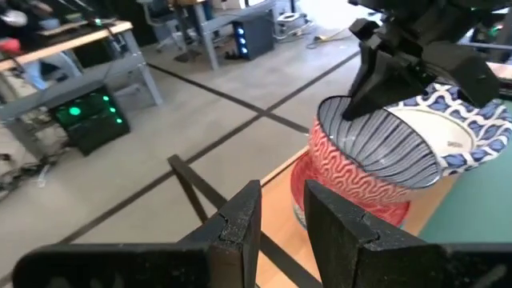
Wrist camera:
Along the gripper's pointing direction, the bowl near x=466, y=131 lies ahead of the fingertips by 25.5 cm.
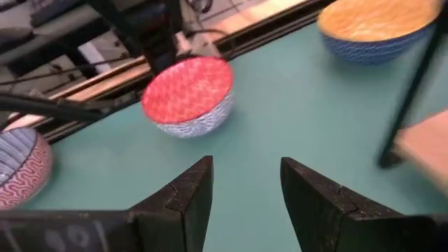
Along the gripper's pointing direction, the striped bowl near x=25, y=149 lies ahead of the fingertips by 19.1 cm.
